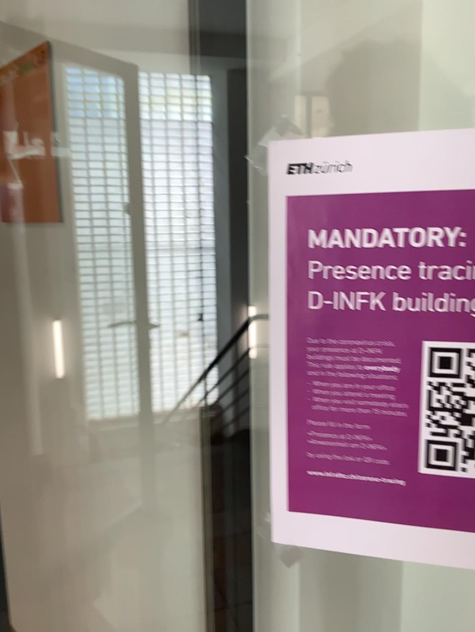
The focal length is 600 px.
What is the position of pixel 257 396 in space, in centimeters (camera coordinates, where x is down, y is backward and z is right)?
(12, -91, 3)

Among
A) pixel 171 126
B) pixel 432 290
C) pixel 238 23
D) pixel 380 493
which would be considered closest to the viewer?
pixel 432 290

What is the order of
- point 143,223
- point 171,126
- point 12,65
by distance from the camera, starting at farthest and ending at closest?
point 12,65 > point 143,223 > point 171,126

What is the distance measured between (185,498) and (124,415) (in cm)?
27

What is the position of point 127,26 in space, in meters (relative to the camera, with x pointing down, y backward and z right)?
(-0.55, -1.13, -0.21)

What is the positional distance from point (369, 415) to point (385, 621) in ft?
2.73

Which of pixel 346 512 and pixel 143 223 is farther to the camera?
pixel 143 223

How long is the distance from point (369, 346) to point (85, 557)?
1464mm

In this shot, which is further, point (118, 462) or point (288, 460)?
point (118, 462)

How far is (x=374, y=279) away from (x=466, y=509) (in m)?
0.17

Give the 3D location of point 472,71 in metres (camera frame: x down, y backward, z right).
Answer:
(-0.37, -0.90, 0.35)

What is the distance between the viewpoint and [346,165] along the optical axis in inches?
15.4

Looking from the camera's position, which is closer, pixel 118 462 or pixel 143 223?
pixel 143 223

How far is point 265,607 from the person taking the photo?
976mm

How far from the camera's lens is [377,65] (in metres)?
0.89

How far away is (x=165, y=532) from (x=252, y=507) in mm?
357

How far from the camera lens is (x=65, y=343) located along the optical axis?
1543 millimetres

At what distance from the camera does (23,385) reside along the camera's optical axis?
1817 millimetres

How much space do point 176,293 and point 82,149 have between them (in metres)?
0.48

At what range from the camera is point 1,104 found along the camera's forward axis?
5.39 feet

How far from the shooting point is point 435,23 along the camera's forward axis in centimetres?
93

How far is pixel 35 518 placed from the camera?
1.96 meters

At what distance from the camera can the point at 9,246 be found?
5.94 ft
